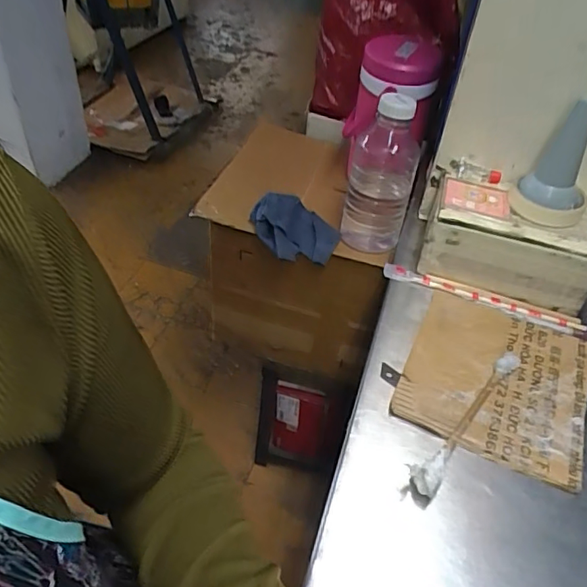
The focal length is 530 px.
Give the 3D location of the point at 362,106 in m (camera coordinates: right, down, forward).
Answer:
(0.112, -0.300, 0.849)

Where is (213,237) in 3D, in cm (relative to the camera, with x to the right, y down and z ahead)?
(-13.3, -9.3, 88.1)

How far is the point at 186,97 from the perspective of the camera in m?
2.724

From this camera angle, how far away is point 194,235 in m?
1.866

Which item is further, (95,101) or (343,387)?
(95,101)

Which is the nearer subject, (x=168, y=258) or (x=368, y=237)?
(x=368, y=237)

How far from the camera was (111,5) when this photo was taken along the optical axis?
2.081 m

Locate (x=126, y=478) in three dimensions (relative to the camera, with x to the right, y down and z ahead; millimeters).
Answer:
(-100, 111, 316)

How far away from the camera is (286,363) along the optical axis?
3.313 ft

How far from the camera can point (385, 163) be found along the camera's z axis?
0.749 m

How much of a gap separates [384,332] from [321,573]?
0.858ft

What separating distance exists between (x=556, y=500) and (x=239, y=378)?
1.126m

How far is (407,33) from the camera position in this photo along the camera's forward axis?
0.852 metres

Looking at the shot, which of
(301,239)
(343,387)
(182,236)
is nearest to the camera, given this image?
(301,239)

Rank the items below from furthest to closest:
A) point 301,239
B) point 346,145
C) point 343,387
point 343,387
point 346,145
point 301,239

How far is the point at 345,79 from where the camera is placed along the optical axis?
98.3 centimetres

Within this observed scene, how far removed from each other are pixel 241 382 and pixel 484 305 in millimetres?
986

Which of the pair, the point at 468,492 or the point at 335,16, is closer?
the point at 468,492

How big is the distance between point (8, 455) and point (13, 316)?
0.166 feet

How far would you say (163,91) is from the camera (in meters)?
2.706

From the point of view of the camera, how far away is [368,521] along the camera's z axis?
1.392ft

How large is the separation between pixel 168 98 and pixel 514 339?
2.534 m

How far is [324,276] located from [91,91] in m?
2.175
